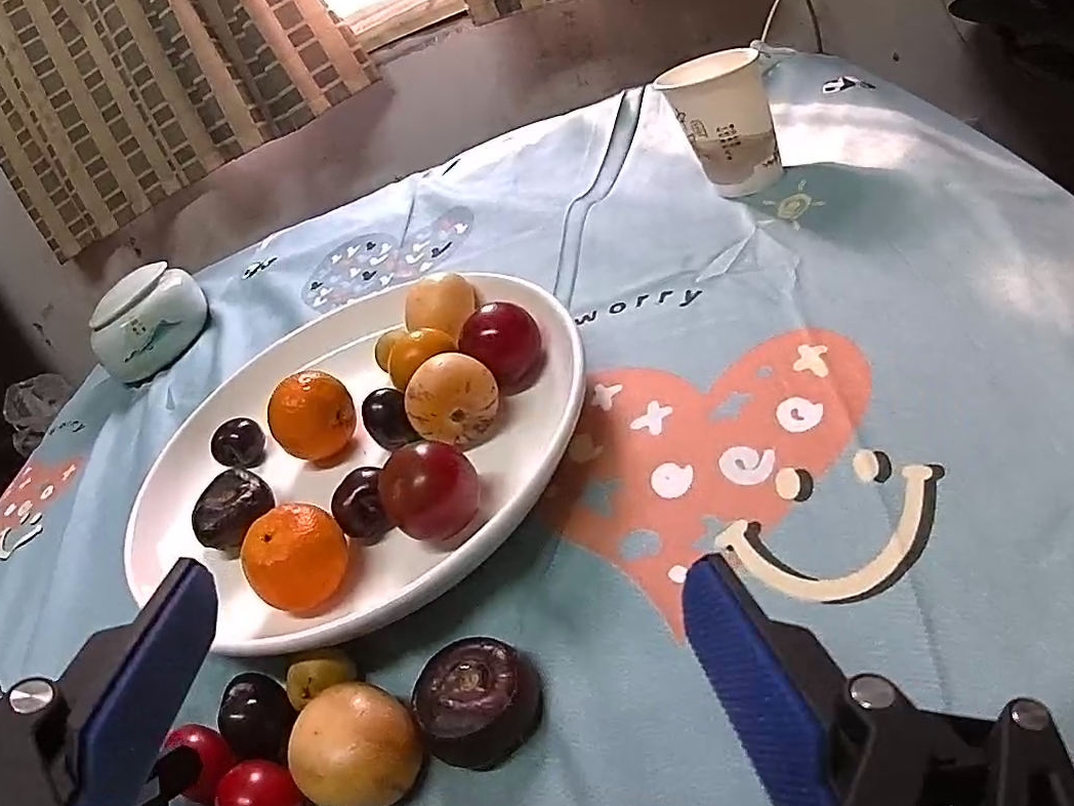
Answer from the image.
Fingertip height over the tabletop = 86 millimeters
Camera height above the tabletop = 183 millimeters
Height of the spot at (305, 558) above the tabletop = 35 millimeters
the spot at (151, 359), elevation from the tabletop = 23 millimeters
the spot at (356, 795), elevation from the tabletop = 19 millimeters
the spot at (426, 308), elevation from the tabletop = 33 millimeters
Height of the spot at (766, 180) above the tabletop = 0 millimeters
